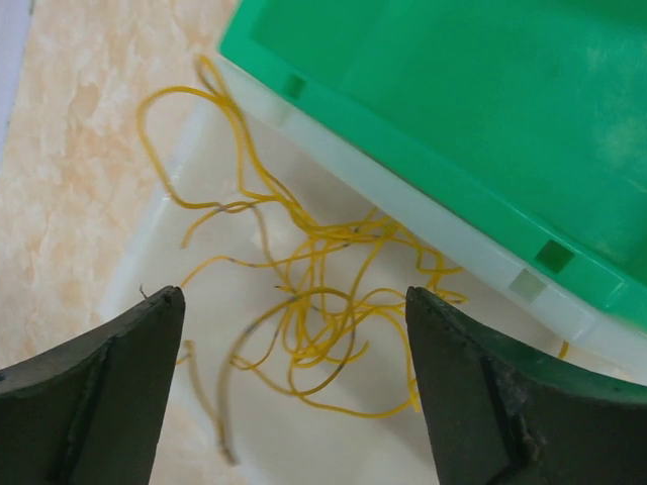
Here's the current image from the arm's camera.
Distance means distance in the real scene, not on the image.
distance from the point at (155, 364) to the point at (490, 387): 0.084 meters
farther item, the point at (490, 387) vs the point at (345, 457): The point at (345, 457)
the point at (217, 222) to the point at (345, 457) dist: 0.112 meters
depth reading for the point at (28, 111): 0.314 meters
